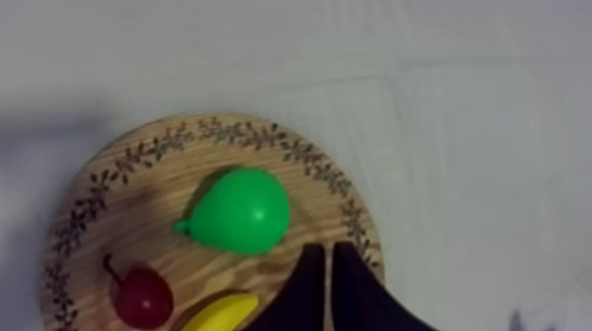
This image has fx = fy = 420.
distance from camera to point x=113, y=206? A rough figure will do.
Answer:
34 centimeters
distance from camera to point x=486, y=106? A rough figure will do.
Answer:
51 centimeters
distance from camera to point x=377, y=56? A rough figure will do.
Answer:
46 centimeters
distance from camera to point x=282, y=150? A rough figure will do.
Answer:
39 centimeters
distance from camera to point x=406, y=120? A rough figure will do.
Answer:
46 centimeters
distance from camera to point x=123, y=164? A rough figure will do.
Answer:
34 centimeters
